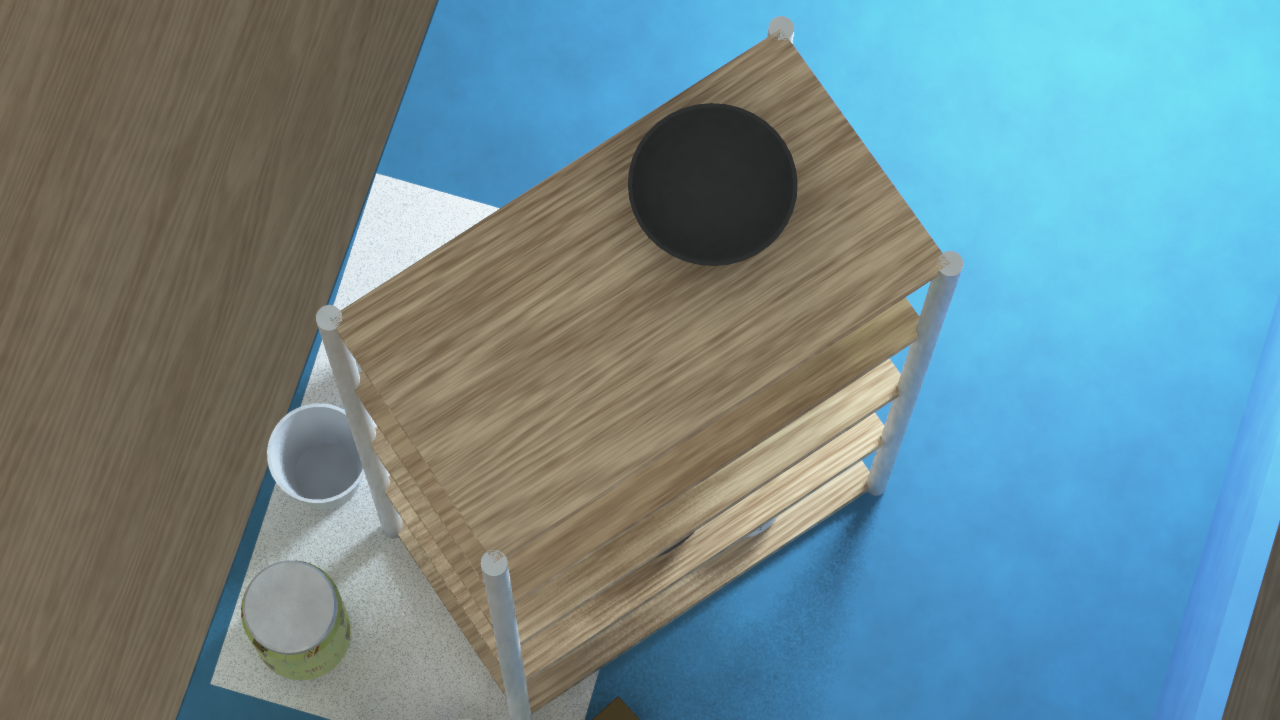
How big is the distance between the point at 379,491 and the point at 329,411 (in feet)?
0.532

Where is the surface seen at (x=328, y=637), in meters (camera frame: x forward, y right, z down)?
(3.055, -0.263, 0.234)

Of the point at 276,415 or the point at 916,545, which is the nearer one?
the point at 916,545

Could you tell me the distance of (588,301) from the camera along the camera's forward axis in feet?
8.160

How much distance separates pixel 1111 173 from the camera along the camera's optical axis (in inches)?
129.14

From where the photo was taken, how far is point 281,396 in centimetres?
393.9

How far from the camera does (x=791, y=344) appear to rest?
248.1 centimetres

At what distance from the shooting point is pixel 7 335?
3.953 meters

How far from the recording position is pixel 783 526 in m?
3.184

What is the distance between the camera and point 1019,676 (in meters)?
3.169

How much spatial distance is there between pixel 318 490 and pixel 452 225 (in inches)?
10.65

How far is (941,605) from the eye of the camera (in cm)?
318.3

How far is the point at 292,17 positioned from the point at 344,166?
0.604ft

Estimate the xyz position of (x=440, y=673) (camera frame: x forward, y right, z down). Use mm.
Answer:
(3166, -174, 274)

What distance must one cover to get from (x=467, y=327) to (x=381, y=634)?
74.8 cm

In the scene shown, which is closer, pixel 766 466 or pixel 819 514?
pixel 766 466

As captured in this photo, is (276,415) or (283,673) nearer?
(283,673)

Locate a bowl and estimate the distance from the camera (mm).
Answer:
(712, 184), 2504 mm
